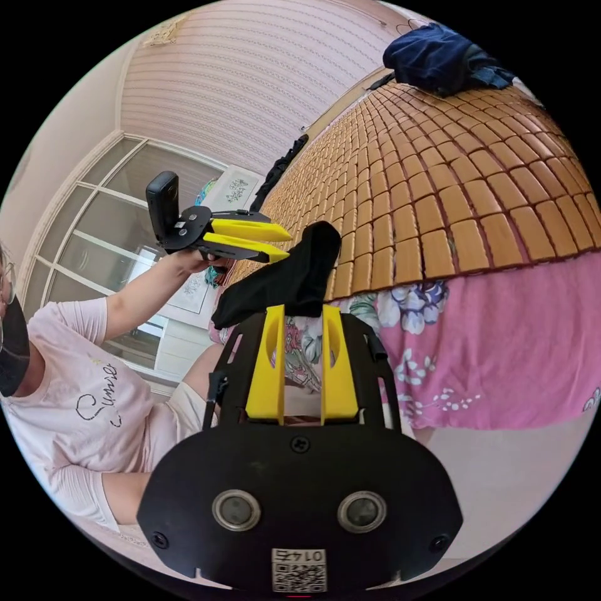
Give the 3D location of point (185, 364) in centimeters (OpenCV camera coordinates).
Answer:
(-106.3, 52.3, 134.7)

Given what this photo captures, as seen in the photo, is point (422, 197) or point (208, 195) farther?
point (208, 195)

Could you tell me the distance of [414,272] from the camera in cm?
10.7

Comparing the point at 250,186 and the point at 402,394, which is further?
the point at 250,186

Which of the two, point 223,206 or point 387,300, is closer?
point 387,300

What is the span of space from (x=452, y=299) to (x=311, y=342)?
139mm

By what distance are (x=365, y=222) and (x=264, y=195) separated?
123.8 cm

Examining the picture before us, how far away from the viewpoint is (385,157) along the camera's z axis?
164 mm

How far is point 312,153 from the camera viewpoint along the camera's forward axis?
1.759 ft

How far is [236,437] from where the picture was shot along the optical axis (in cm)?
4.4

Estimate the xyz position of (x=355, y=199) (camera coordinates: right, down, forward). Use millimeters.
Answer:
(69, -138, 196)

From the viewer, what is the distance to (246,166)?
1612 mm

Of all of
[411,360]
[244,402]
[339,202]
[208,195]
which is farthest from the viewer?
[208,195]

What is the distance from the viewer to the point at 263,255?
201 millimetres

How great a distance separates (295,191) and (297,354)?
51.1cm

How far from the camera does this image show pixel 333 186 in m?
0.259

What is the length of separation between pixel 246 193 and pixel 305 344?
197.4 cm

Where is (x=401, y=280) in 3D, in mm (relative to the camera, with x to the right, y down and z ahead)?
(71, -18, 114)

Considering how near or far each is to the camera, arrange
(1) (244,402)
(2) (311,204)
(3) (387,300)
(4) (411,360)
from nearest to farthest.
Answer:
(1) (244,402), (4) (411,360), (3) (387,300), (2) (311,204)

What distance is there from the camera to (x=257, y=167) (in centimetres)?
161.8

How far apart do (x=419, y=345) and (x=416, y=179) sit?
15.2 centimetres

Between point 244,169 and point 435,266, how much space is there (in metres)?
2.320

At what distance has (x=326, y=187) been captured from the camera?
0.283 m
